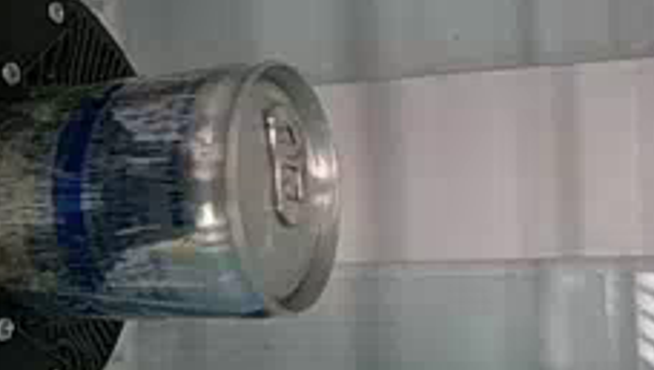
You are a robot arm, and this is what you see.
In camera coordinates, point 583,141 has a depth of 26 centimetres.
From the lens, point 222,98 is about 12 centimetres away.
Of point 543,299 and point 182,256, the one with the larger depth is point 543,299.
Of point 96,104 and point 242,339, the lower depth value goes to point 96,104.
